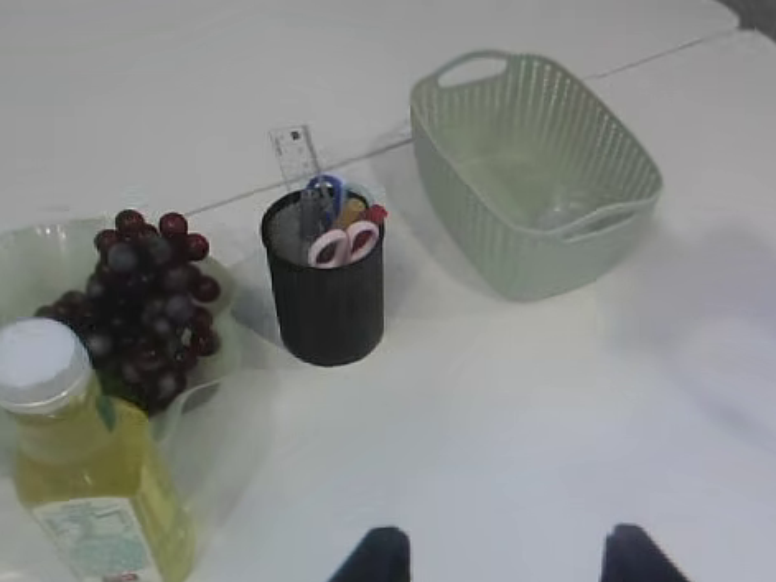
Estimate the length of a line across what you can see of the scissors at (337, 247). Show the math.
Actual size ~ 5.3 cm
Opposite edges: (308, 257), (380, 233)
Size in the image = sqrt((380 - 308)**2 + (257 - 233)**2) = 76 px
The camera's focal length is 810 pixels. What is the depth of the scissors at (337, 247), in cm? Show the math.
Distance from the camera = focal length * actual size / size in the image = 810 * 5.3 / 76 = 56.5 cm
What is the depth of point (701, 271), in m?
0.710
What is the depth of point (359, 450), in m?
0.569
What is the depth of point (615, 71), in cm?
88.7
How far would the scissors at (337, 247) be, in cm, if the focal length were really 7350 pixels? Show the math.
Distance from the camera = focal length * actual size / size in the image = 7350 * 5.3 / 76 = 512.6 cm
